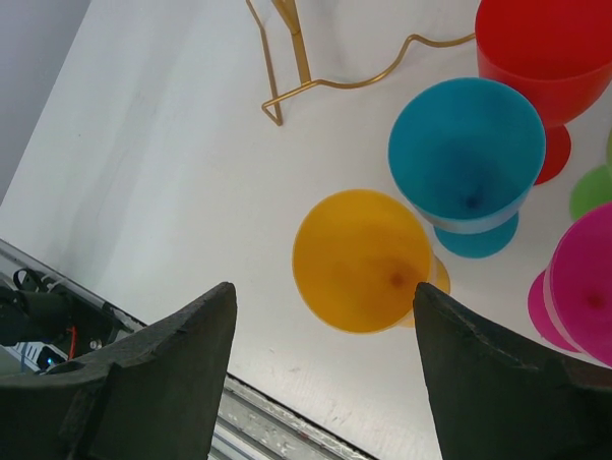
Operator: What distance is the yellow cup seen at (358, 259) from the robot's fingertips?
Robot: About 5.6 in straight-line.
